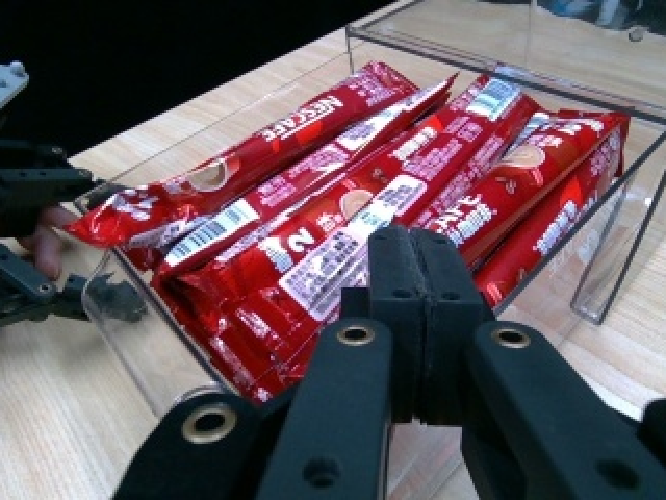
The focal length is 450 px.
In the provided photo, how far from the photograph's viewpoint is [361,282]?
4.55 inches

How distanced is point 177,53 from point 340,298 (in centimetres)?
97.3

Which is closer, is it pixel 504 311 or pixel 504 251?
pixel 504 311

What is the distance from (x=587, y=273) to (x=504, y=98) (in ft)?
0.244

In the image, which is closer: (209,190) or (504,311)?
(504,311)

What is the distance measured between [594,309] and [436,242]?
0.147 m

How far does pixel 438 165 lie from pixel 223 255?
7.2 cm

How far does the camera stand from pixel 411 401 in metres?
0.083

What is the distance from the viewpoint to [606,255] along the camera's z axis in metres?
0.174

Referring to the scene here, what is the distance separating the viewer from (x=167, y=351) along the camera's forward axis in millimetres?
126

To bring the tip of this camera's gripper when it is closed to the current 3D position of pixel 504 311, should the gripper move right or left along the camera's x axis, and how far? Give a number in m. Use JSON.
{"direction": "right", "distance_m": 0.018}

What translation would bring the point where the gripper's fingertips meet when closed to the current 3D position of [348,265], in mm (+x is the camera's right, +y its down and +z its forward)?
(-14, -2, 7)

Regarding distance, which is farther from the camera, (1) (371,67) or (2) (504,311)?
(1) (371,67)

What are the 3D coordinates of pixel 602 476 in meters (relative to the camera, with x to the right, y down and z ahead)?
(0.029, 0.025, 0.047)

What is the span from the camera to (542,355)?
66mm

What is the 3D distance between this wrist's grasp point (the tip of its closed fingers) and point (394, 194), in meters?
0.033

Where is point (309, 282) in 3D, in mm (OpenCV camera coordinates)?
(-6, 8, 115)

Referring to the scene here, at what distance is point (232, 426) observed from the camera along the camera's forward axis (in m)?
0.059

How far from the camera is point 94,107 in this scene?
2.860 feet

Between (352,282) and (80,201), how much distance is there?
22.1cm

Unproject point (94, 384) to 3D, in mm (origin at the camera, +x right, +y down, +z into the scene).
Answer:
(-120, 68, 239)

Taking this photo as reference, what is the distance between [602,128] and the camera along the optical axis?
0.483 ft

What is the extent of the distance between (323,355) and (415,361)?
2.1 centimetres

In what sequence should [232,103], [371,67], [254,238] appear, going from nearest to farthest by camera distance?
[254,238] < [371,67] < [232,103]

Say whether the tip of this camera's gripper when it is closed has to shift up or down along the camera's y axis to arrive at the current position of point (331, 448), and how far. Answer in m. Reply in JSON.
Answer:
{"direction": "down", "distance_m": 0.016}

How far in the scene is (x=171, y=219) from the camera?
0.163m

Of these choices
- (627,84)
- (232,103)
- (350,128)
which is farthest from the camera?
(232,103)
